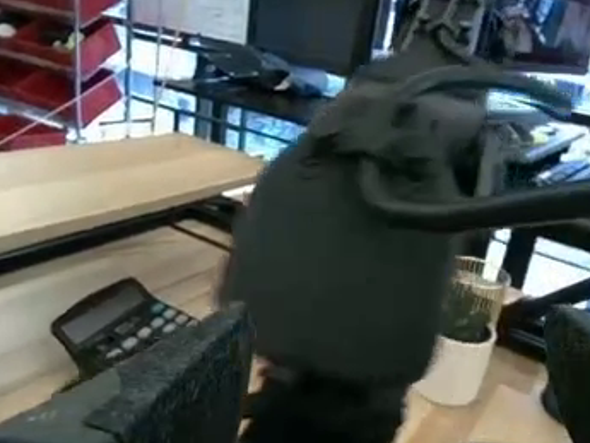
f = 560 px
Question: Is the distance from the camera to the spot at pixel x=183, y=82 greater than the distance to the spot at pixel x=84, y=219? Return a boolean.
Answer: True

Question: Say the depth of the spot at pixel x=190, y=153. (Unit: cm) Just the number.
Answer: 72.0

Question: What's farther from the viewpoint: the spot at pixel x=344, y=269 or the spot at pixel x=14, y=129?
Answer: spot at pixel x=14, y=129

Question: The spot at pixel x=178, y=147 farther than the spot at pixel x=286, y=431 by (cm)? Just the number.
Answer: 56.4

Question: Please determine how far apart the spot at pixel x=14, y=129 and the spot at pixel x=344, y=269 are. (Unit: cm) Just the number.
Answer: 408.9

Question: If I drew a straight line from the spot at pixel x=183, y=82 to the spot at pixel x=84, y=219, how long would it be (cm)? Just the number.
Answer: 232.3

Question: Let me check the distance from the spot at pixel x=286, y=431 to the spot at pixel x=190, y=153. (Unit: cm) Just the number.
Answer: 58.9

